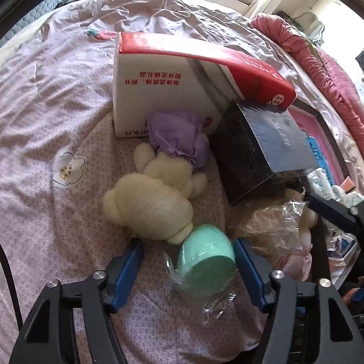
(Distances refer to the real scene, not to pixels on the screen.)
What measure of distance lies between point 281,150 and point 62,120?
0.195 meters

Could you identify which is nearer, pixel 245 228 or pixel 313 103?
pixel 245 228

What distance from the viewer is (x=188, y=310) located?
100 mm

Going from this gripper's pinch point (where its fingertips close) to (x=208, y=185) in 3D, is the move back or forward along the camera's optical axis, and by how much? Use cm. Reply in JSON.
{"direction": "forward", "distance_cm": 2.0}

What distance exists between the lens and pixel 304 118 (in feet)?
0.885

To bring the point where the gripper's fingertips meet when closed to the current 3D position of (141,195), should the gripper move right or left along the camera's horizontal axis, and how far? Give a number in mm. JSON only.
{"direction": "left", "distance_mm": 29}

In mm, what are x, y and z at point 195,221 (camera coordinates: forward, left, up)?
(131, -11, -31)

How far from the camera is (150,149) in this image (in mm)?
123

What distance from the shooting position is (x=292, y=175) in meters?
0.118

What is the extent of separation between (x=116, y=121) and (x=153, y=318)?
5.93 inches

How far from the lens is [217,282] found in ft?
0.319

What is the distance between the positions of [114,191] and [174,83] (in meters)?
0.083

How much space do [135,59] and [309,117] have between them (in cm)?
37.9

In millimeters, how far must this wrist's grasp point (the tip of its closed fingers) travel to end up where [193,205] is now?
28

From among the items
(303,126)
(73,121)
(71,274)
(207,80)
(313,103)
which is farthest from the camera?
(313,103)

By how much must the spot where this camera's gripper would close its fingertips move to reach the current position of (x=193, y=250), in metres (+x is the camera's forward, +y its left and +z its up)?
(-0.029, -0.002, 0.004)

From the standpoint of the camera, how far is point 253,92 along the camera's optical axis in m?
0.128

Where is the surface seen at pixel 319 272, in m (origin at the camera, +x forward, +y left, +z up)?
(0.129, -0.158, -0.100)

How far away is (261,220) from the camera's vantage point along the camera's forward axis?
0.378 ft

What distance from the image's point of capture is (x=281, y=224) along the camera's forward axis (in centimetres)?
10.5

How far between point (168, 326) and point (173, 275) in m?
0.043

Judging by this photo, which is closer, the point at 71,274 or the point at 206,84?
the point at 71,274

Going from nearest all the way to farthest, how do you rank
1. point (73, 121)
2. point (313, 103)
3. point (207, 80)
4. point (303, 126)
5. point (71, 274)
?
point (71, 274), point (207, 80), point (73, 121), point (303, 126), point (313, 103)

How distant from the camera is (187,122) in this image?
12.6 centimetres

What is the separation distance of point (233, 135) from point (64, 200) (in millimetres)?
141

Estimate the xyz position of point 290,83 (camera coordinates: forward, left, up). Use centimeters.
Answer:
(30.9, -26.0, 24.9)
